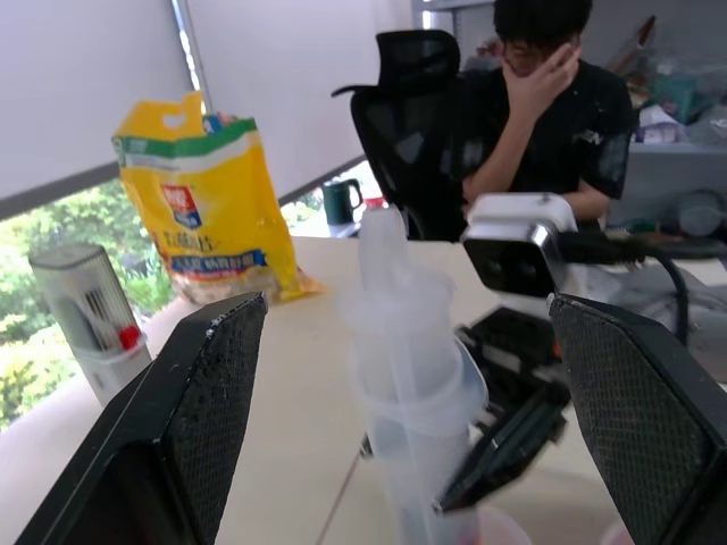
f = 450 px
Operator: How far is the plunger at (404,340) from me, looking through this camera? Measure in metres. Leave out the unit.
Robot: 0.149
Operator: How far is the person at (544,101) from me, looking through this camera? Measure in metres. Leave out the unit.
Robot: 0.874
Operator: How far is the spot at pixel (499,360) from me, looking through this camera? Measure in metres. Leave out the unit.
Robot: 0.223
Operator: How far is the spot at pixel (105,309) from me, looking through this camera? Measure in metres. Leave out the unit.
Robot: 0.416
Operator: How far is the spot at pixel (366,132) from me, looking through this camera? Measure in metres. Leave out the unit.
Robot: 1.170
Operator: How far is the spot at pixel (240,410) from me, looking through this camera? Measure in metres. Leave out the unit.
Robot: 0.081
